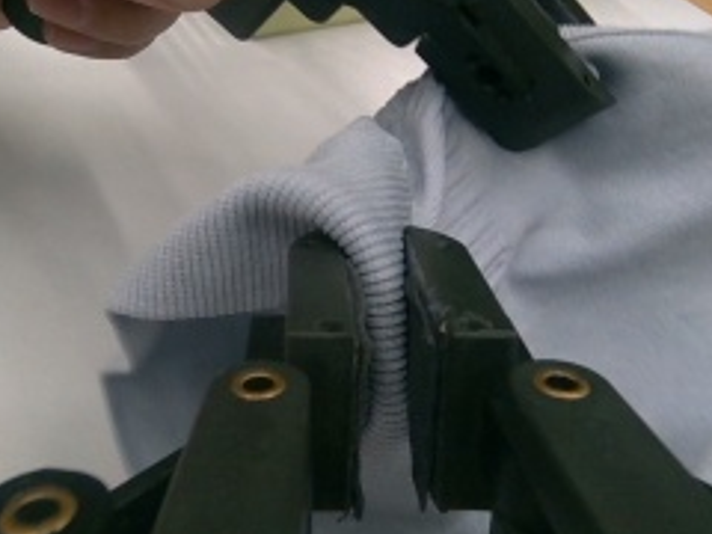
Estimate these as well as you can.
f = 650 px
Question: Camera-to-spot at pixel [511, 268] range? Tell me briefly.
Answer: The depth is 16.2 cm.

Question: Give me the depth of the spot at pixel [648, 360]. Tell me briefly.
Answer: Approximately 17.2 cm.

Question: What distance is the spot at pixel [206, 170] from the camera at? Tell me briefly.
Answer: I'd estimate 22.5 cm.

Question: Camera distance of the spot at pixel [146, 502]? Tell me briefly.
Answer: 6.4 cm or so.

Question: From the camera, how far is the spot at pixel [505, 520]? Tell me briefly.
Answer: Around 7.3 cm.

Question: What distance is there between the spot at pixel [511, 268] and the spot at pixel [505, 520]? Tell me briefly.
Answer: Around 9.5 cm.

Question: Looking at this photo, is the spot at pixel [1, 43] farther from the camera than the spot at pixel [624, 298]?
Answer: yes

